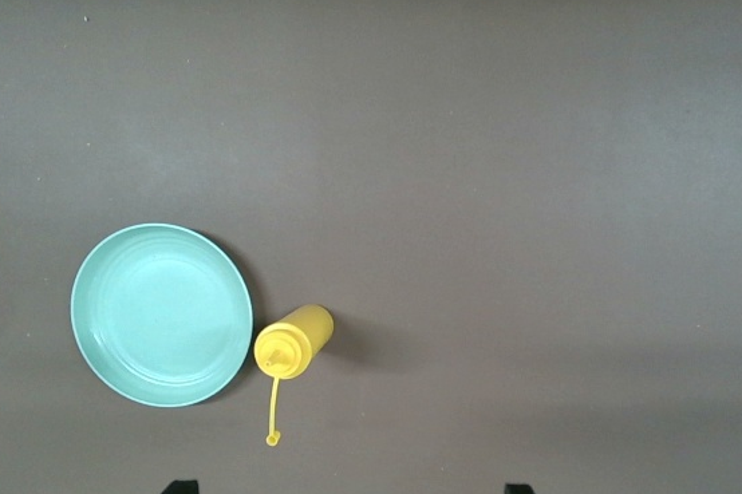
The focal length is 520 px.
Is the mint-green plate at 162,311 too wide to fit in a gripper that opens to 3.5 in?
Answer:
Yes
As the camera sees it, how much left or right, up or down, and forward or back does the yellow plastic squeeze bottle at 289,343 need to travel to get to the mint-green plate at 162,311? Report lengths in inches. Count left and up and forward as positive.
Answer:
[+6.7, +1.0, +5.9]
